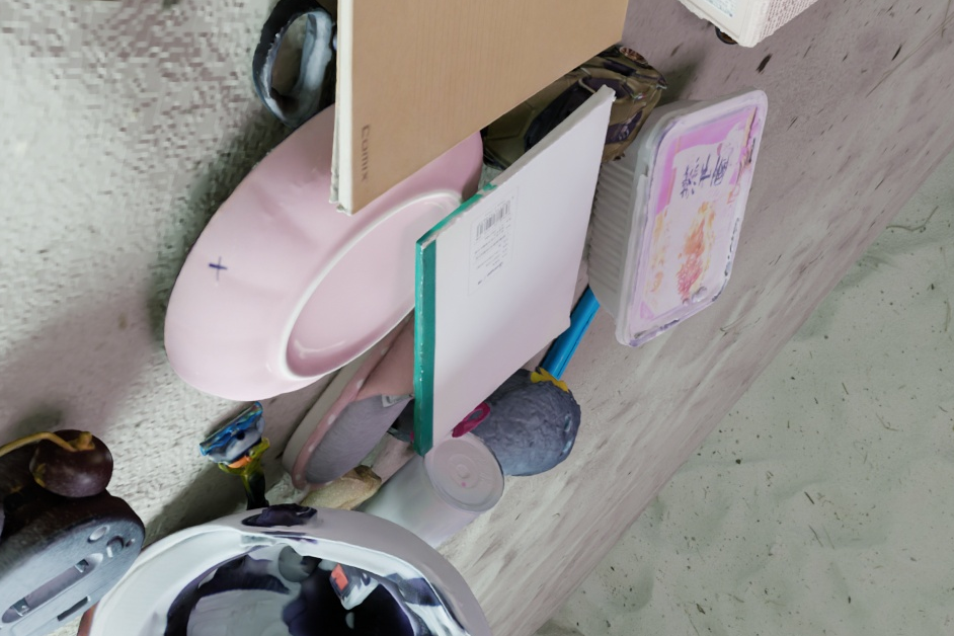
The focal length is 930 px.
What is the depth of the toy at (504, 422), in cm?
83.0
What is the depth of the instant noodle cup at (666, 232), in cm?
67.5
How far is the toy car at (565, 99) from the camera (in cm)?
53.5
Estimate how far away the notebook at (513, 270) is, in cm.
54.1
